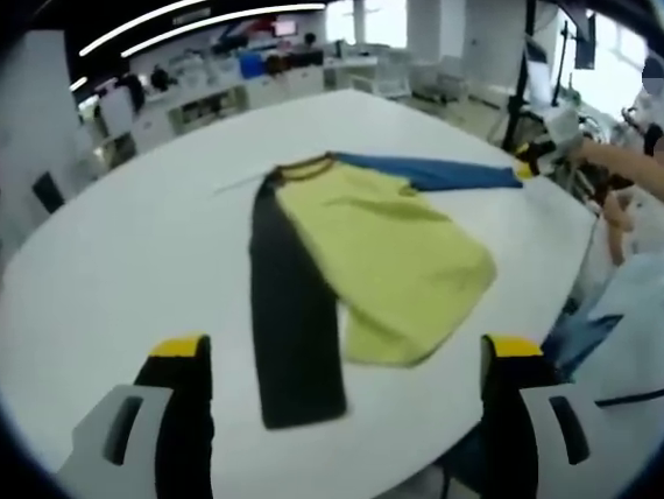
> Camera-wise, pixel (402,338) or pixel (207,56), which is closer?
pixel (402,338)
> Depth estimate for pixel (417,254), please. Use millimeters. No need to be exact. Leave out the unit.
327
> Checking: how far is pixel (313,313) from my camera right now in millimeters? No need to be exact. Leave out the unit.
285
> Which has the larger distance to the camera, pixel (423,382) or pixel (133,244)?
pixel (133,244)
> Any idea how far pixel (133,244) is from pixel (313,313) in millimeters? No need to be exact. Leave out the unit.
415
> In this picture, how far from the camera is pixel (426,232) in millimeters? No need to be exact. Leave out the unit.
349
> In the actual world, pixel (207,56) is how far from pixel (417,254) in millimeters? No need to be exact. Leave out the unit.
6131
